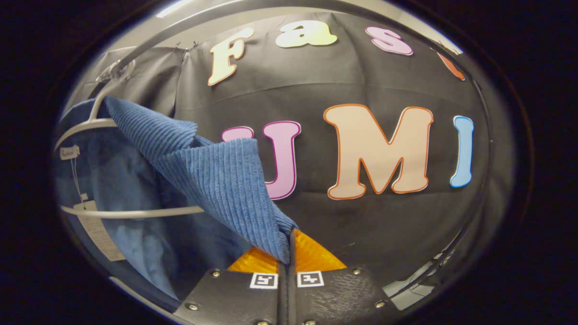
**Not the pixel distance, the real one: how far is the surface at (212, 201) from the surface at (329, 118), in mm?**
around 384 mm

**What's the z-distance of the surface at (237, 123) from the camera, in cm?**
around 49.5 cm

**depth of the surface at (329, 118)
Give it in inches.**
around 15.6 in

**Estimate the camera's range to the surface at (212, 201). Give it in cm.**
around 9.3 cm

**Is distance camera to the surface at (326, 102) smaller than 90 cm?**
yes

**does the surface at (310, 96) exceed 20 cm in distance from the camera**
yes

